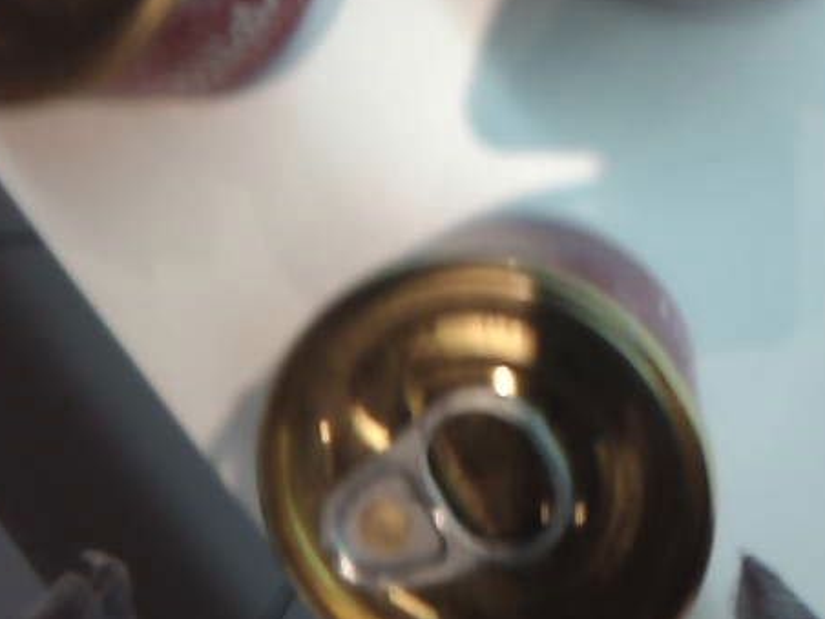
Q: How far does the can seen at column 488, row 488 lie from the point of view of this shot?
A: Roughly 4 inches
